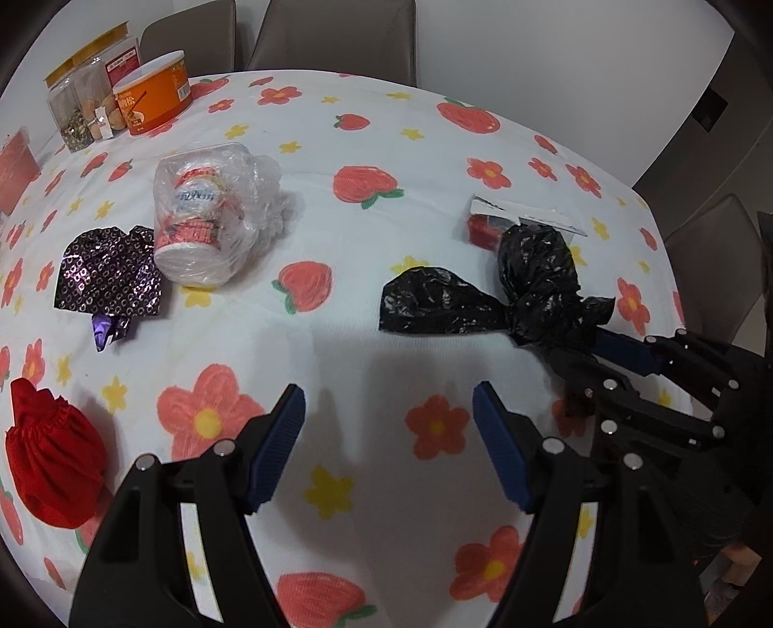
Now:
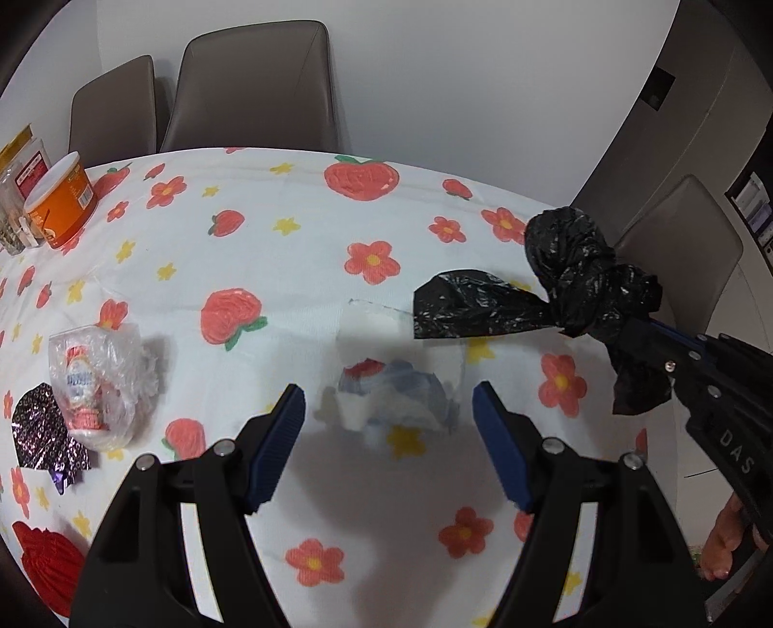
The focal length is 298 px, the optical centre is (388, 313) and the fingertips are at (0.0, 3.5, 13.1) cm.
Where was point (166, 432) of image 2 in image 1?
[280, 274]
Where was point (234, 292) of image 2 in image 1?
[368, 169]
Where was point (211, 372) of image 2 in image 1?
[344, 223]
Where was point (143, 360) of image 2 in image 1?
[277, 196]
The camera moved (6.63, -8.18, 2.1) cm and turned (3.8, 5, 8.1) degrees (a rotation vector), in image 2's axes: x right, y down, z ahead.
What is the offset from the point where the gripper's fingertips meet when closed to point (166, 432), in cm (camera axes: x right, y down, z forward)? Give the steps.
Same point in image 1: (280, 274)
Lens distortion: too large to triangulate
Depth ~ 14.7 cm
Right of the camera ~ -14.9 cm
Down from the camera ~ 8.0 cm
From the fingertips = (right, down, depth) - fingertips = (-14.9, 8.0, 14.7) - (0.0, 3.5, 13.1) = (-14.9, 4.5, 1.6) cm
Would the fingertips close on that exact spot? no
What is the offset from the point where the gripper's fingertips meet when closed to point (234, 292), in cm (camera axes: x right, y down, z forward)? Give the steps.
Same point in image 1: (368, 169)
Lens distortion: too large to triangulate
Depth ~ 20.6 cm
Right of the camera ~ -11.8 cm
Down from the camera ~ -1.6 cm
From the fingertips = (right, down, depth) - fingertips = (-11.8, -1.6, 20.6) - (0.0, 3.5, 13.1) = (-11.8, -5.1, 7.5) cm
Would the fingertips close on that exact spot? no
